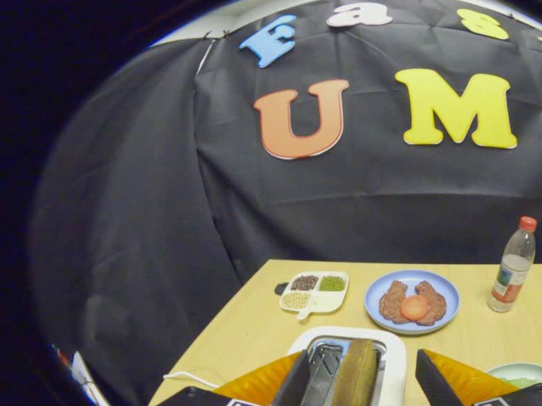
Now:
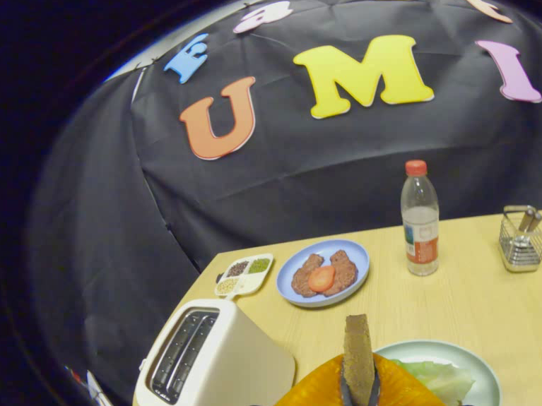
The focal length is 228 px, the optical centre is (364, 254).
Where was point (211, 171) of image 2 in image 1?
[280, 171]
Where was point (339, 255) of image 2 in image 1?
[424, 285]
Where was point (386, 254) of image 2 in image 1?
[466, 290]
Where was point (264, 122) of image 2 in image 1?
[351, 133]
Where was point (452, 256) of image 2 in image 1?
[521, 297]
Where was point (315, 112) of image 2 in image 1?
[408, 137]
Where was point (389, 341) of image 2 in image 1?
[487, 365]
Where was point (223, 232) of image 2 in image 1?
[277, 238]
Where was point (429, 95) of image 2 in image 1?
[513, 144]
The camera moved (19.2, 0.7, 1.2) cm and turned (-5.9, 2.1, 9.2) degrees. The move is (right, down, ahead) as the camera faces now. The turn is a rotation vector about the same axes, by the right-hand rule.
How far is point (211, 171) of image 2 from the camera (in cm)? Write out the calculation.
Match in image 1: (280, 171)
Lens distortion: too large to triangulate
Estimated depth ≈ 61.0 cm
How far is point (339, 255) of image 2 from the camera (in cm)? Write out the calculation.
Match in image 1: (424, 285)
Lens distortion: too large to triangulate
Estimated depth ≈ 52.4 cm
